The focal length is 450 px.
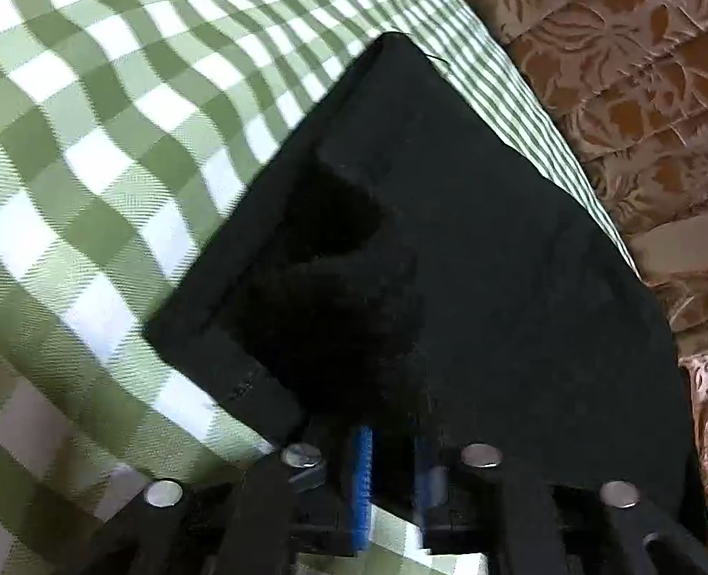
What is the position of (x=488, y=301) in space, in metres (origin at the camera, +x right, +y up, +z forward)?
(0.054, -0.006, 0.174)

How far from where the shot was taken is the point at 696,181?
17.07 inches

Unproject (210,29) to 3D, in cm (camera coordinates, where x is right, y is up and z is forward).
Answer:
(-5.5, 9.3, 13.8)

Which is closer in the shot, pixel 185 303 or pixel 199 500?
pixel 199 500

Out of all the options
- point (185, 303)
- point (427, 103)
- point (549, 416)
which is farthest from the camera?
point (427, 103)

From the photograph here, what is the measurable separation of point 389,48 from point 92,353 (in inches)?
8.12

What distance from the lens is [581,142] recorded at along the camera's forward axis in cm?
48.2

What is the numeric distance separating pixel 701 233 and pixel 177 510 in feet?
2.098

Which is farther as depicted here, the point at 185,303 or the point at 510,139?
the point at 510,139

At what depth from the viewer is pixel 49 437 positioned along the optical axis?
0.071 m

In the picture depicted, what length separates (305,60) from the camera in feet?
0.599

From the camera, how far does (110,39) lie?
0.332 feet

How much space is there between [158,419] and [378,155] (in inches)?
5.21

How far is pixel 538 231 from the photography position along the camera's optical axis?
21.1 centimetres

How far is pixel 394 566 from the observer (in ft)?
0.380

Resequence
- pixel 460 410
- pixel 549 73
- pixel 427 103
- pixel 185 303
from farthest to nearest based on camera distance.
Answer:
pixel 549 73, pixel 427 103, pixel 460 410, pixel 185 303

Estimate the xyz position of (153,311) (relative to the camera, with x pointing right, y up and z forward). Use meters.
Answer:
(-0.047, -0.006, 0.097)

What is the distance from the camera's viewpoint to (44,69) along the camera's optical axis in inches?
3.28

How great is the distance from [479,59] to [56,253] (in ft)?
1.261

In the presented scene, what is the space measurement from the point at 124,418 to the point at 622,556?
0.095m

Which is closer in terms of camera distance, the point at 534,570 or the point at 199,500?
the point at 534,570

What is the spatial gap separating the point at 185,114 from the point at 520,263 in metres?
0.153

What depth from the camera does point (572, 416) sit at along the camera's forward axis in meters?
0.178
